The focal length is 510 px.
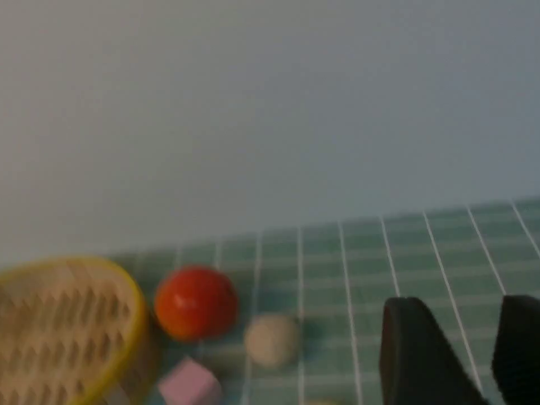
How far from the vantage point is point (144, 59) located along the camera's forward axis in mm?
465

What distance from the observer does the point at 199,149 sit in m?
0.531

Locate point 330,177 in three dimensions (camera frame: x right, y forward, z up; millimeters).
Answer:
(65, 556, 27)

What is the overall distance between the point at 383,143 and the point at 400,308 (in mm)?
434

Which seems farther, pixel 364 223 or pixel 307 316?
pixel 364 223

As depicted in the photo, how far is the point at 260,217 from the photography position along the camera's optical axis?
594 millimetres

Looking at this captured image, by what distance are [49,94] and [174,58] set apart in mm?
131

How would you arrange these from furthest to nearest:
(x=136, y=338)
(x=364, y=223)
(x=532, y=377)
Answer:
(x=364, y=223) > (x=136, y=338) > (x=532, y=377)

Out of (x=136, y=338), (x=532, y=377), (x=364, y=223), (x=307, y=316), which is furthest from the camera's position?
(x=364, y=223)

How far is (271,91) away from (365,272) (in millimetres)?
207

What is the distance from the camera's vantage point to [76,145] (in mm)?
527

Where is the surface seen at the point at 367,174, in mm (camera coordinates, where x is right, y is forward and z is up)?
(105, 554, 31)

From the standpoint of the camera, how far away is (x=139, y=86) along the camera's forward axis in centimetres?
48.3

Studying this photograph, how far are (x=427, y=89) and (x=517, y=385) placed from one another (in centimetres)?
41.4

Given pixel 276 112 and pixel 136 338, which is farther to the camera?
pixel 276 112

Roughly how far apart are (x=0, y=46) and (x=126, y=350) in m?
0.295

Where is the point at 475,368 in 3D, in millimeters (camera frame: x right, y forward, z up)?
(169, 429, -137)

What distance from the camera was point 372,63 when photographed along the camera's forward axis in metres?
0.472

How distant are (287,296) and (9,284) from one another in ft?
0.981

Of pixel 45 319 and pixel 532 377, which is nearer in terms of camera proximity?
pixel 532 377

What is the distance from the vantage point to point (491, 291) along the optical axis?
48.9cm

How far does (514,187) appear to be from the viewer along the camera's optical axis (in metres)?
0.570

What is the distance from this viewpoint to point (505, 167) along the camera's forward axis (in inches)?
21.70
